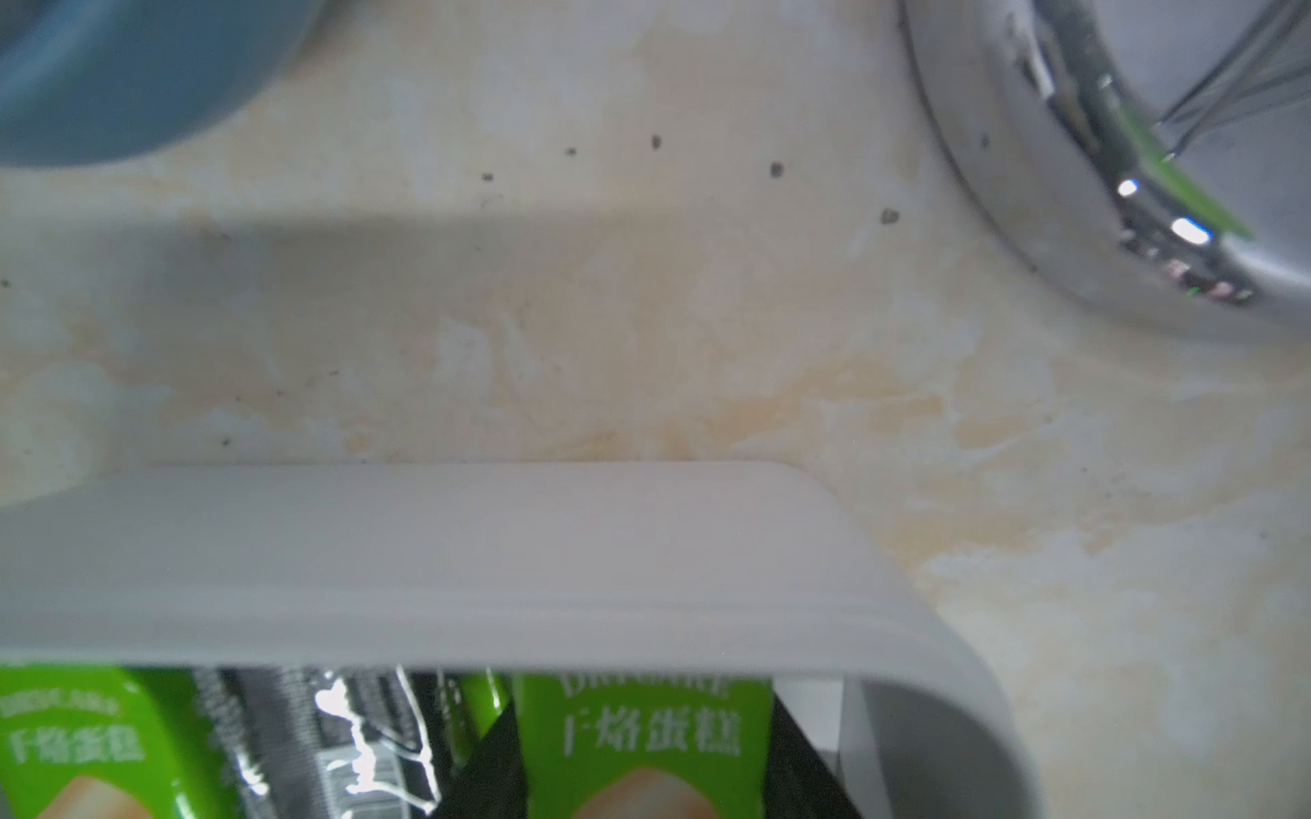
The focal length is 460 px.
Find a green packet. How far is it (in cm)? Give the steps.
Location: (644, 746)
Edge pixels: (522, 746), (768, 746)
Size in pixels = 768 - 522 = 246 px
True size ~ 3.8 cm
Distance = focal length * true size / size in pixels = 460 * 3.8 / 246 = 7.1 cm
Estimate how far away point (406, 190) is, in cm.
9.1
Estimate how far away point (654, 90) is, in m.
0.084
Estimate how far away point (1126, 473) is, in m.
0.095
